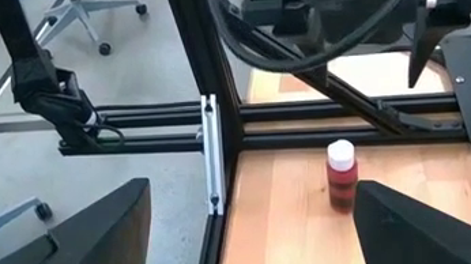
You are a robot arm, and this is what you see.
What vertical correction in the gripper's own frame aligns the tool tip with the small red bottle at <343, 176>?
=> 6.5 inches down
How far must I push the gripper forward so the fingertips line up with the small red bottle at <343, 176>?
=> 13.0 inches
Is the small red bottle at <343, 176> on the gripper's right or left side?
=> right
